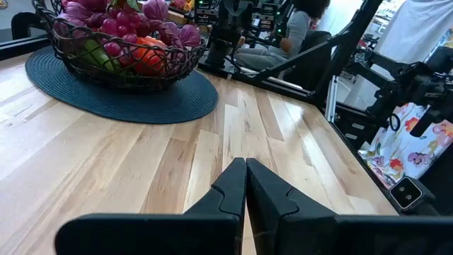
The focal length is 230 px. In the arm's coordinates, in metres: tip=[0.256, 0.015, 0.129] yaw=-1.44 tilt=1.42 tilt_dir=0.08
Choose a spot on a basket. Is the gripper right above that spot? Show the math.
Basket: pixel (121, 52)
Spot straight below the gripper: below the image
Error right in the image: about -0.174 m
Error up in the image: about 0.297 m
Image right, in the arm's axes = (cos(yaw), sin(yaw)) = (cos(-1.44), sin(-1.44)) = (0.130, -0.991)
Image up, in the arm's axes = (-sin(yaw), cos(yaw)) = (0.991, 0.130)
Move = error right * image right + error up * image up = -0.174 * (0.130, -0.991) + 0.297 * (0.991, 0.130) = (0.272, 0.211) m
Goal = tip + move = (0.256, 0.015) + (0.272, 0.211) = (0.528, 0.226) m
Length of the move = sqrt(0.272^2 + 0.211^2) = 0.344 m
Lined up (within 0.02 m)? 0.344 >= 0.02, so no
